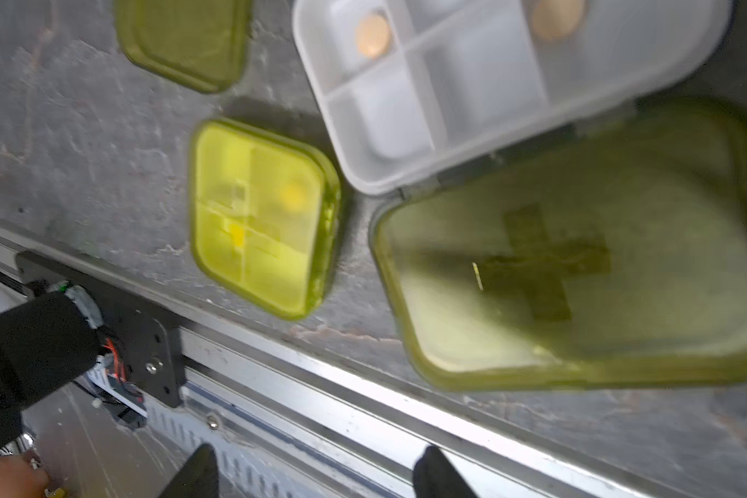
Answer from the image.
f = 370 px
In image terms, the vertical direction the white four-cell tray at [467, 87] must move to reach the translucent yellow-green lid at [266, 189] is down.
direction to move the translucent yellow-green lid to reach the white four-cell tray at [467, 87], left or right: right
